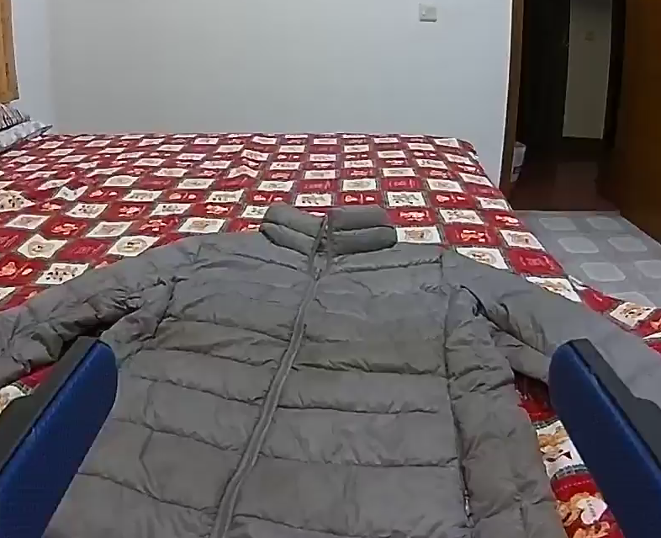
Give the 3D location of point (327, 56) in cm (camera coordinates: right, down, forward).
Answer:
(-1.5, -100.5, 231.5)

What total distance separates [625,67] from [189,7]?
2.390 meters

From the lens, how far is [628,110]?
2.451 metres

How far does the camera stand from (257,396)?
19.07 inches

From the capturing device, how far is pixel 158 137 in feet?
5.222

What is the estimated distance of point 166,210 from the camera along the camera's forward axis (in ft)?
3.203

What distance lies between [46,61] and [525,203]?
2.763m

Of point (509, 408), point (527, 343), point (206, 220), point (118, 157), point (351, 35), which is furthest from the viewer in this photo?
point (351, 35)

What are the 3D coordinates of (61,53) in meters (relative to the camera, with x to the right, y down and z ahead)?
(-1.443, -1.094, 2.301)

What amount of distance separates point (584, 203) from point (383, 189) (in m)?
2.232

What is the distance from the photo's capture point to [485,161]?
2.510m

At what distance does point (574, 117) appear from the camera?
3.828 metres

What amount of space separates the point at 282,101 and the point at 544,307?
2.074 m

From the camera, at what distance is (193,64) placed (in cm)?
233.5

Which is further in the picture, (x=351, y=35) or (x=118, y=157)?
(x=351, y=35)

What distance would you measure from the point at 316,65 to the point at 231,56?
1.379ft

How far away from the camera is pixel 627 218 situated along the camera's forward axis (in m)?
2.566

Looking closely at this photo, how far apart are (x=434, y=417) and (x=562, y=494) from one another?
13.9cm

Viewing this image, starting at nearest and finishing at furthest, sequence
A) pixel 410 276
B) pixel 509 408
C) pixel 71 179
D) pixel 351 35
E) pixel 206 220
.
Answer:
pixel 509 408 → pixel 410 276 → pixel 206 220 → pixel 71 179 → pixel 351 35

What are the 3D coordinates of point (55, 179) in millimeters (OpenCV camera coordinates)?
(-701, -206, 1167)

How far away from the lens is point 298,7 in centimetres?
221.4

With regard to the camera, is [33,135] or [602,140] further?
[602,140]

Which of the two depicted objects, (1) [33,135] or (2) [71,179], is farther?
(1) [33,135]
